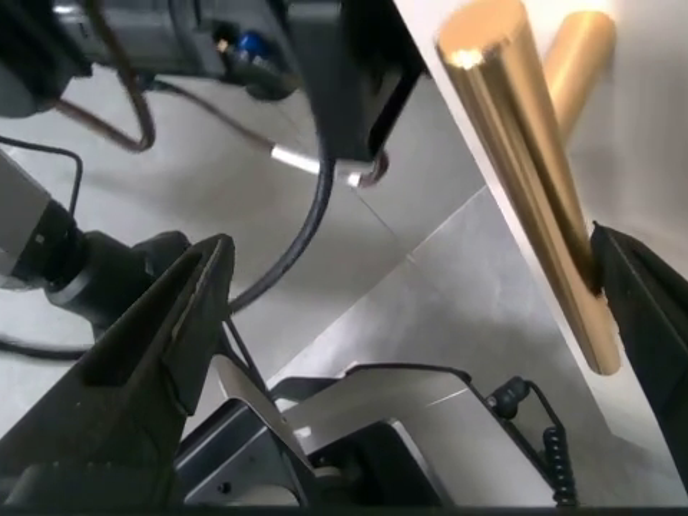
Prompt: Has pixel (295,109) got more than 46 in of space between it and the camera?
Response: no

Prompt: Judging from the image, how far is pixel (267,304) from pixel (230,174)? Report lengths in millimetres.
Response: roughly 304 mm

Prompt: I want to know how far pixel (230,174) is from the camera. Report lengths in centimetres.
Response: roughly 70.0 cm

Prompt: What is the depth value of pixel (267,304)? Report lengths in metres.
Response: roughly 0.915 m

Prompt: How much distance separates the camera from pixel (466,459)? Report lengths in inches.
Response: roughly 20.8 in

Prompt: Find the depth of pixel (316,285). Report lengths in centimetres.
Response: roughly 91.5 cm

